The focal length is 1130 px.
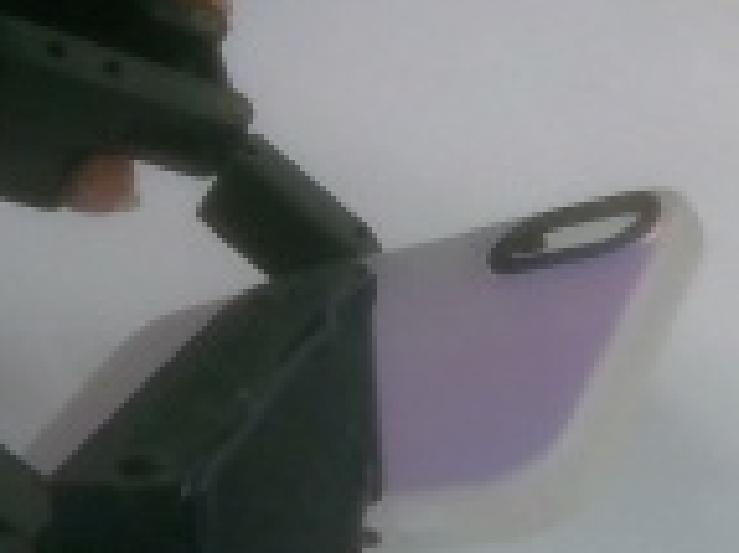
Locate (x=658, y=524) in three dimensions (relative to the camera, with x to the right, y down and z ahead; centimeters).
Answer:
(7.0, 6.1, 26.8)

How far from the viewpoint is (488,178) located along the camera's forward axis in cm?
40.1

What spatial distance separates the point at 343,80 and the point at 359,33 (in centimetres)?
4.1

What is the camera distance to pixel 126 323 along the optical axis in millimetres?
364

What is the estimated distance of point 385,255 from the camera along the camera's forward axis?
0.226m

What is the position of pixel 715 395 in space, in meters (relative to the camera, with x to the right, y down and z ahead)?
(0.095, 0.033, 0.300)

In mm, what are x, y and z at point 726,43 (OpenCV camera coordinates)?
(149, -99, 455)

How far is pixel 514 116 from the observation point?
1.417 feet

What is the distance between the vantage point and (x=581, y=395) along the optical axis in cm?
14.6

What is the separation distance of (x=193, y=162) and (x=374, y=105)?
0.696ft

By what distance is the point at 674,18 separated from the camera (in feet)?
1.575

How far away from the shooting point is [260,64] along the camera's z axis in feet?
1.601

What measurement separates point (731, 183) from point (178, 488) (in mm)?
342

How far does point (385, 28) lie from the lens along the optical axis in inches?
19.75

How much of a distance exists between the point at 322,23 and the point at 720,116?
0.187m

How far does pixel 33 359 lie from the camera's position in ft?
1.174
